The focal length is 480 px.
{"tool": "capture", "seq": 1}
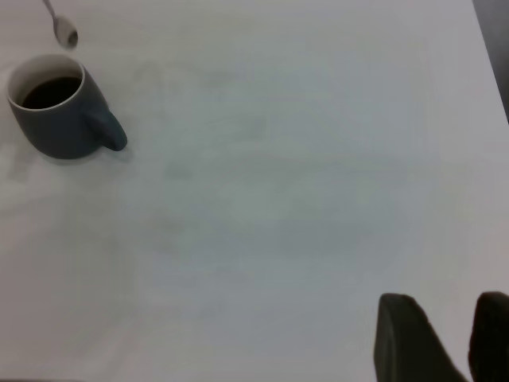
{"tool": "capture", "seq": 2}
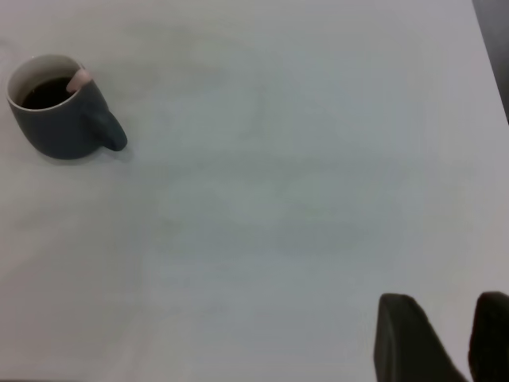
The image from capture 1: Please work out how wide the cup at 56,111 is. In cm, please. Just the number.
10
